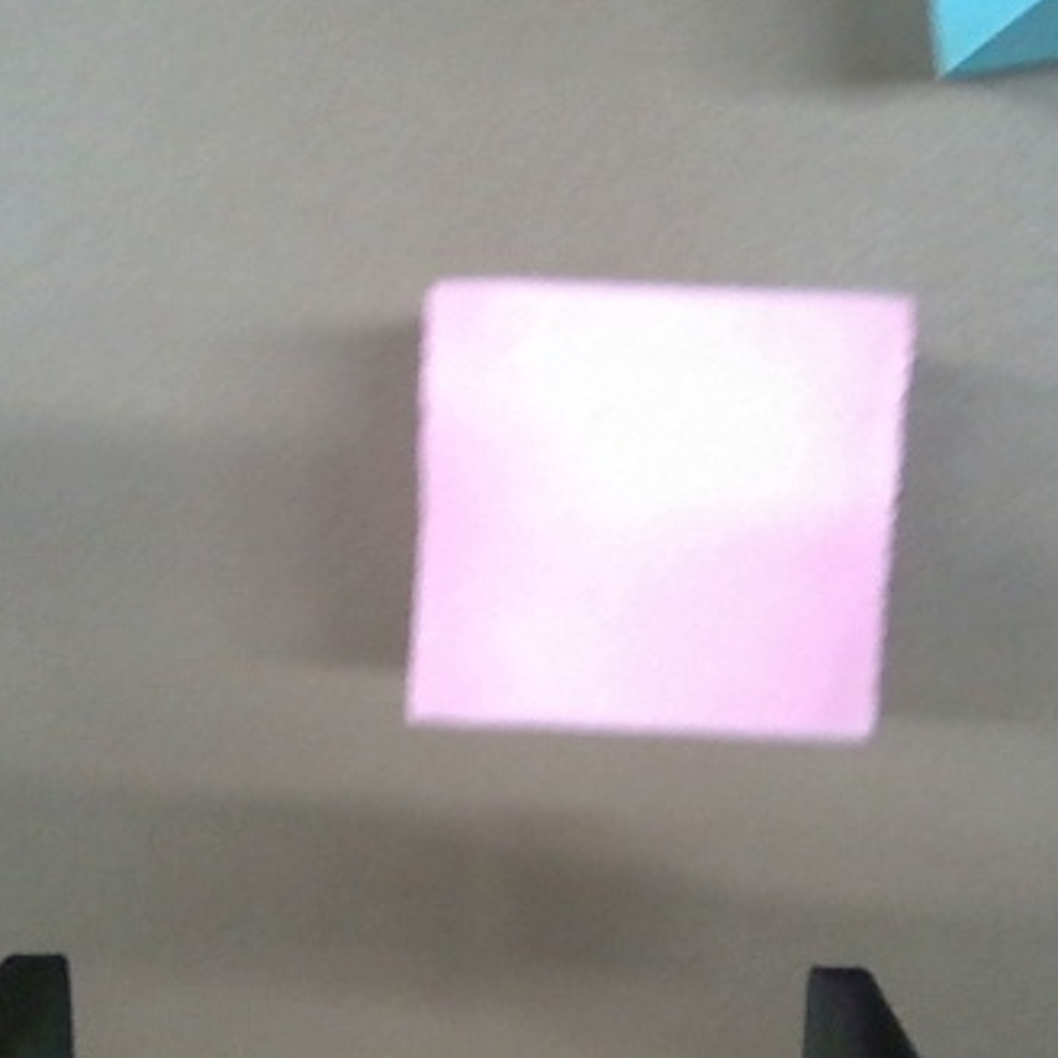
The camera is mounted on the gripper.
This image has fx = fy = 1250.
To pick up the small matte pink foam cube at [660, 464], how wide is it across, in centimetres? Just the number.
6.0
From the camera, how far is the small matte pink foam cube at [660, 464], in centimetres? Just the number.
15.9
